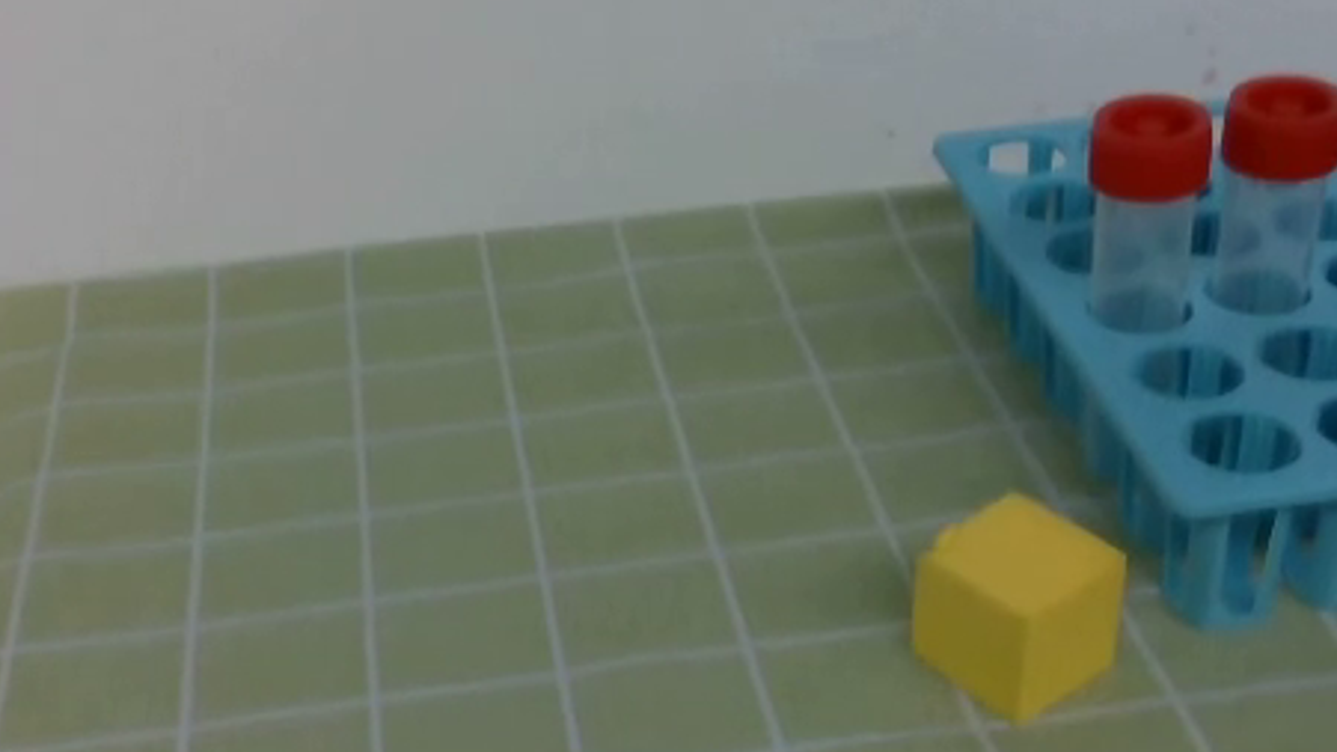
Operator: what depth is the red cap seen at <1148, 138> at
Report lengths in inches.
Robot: 18.4in
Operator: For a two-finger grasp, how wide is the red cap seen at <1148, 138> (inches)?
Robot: 1.1in
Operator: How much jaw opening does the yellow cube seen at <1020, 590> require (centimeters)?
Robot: 5.4cm
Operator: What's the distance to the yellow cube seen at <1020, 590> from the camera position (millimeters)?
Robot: 433mm
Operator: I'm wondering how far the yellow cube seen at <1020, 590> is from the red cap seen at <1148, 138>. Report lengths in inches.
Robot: 4.9in
